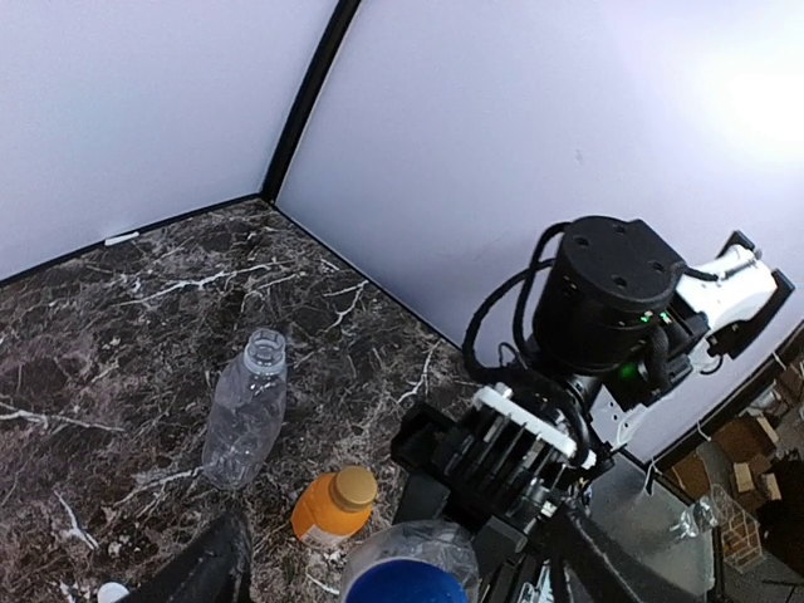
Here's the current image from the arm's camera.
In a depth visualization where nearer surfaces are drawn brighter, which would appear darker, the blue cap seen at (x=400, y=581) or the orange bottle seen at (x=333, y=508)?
the orange bottle
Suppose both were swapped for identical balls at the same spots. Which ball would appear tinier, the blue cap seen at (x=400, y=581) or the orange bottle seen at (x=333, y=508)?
the orange bottle
